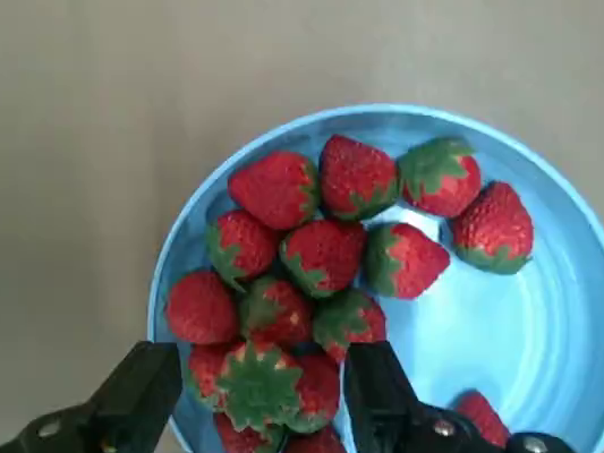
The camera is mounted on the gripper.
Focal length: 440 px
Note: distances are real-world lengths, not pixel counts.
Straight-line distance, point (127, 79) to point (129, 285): 101 millimetres.
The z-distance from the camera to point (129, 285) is 219 millimetres.
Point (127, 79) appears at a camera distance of 204 millimetres.
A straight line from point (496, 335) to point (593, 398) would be 42 millimetres long.
